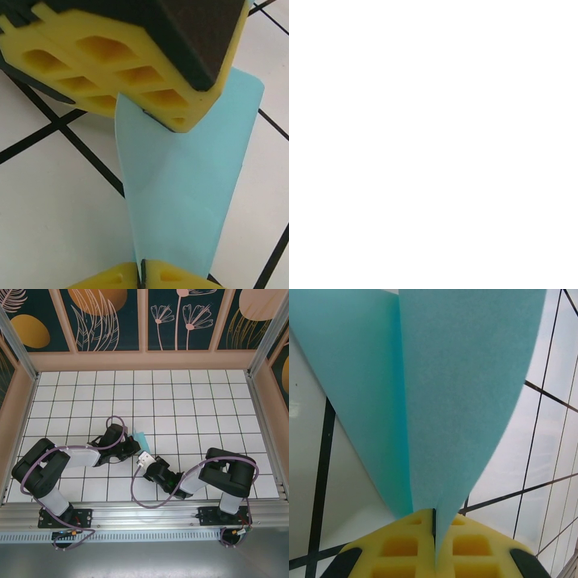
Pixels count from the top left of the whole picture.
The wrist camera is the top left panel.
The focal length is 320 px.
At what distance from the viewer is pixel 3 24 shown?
59 mm

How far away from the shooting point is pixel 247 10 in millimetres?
84

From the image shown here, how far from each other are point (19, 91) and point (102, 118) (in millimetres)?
35

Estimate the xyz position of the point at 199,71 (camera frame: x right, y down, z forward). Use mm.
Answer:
(11, -14, 63)

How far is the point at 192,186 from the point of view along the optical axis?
131mm

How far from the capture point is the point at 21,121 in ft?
0.395

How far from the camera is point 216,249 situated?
4.85 inches

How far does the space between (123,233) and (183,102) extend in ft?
0.183

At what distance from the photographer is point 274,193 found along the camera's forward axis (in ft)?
0.498

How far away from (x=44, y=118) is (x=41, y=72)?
0.170 ft

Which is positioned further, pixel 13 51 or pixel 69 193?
pixel 69 193

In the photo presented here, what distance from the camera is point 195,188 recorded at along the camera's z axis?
0.431 ft

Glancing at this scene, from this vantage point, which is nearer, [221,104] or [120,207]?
[120,207]

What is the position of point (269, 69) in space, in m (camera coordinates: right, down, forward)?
(0.081, -0.049, 0.211)

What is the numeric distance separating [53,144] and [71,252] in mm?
42

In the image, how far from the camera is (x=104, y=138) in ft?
0.430

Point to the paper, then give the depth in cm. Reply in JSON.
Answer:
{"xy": [188, 191], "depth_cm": 12.8}

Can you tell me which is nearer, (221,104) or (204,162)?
(204,162)
